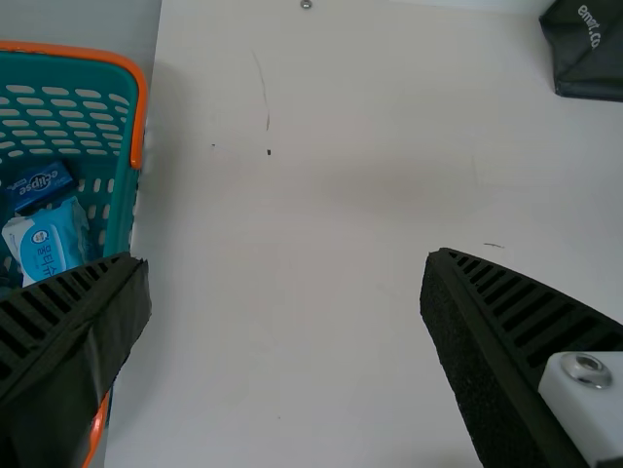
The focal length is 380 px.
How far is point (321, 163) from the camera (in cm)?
40.6
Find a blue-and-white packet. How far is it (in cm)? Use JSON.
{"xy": [54, 245], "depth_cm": 42.6}
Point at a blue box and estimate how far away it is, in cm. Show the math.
Location: (41, 186)
Edges: (31, 169), (48, 202)
Apparent span = sqrt((48 - 31)^2 + (202 - 169)^2) = 37 px
Physical span ≈ 4.8 cm
Depth = focal length * physical span / apparent span = 380 * 4.8 / 37 = 49.3 cm
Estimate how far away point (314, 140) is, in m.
0.41
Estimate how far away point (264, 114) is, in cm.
41.5
